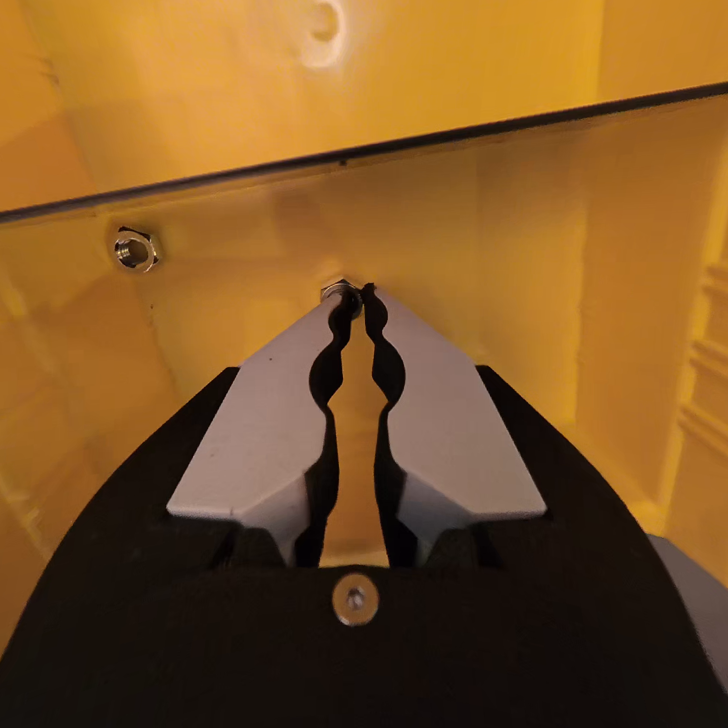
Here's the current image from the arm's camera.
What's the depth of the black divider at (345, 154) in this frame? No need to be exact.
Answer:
7 centimeters
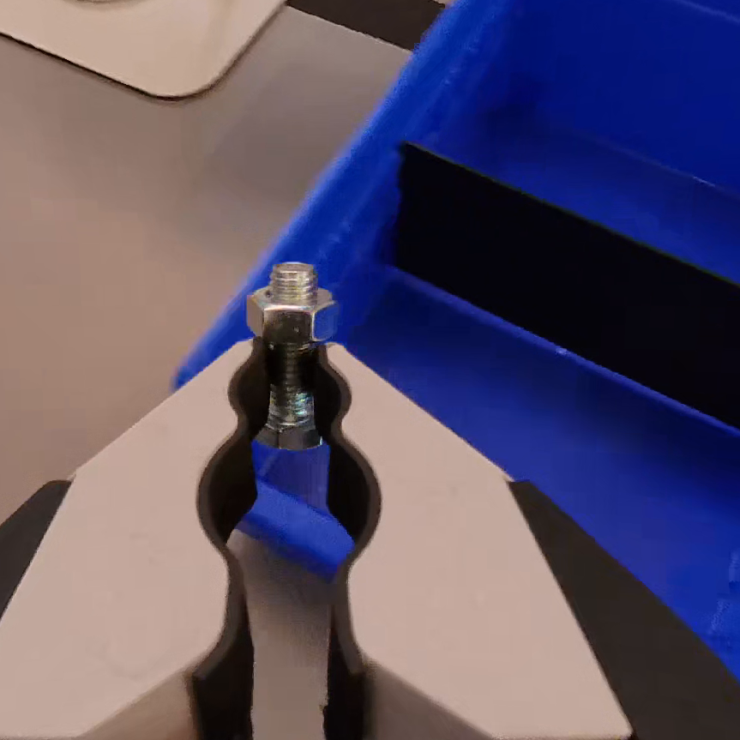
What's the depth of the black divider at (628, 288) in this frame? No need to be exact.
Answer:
28 centimeters
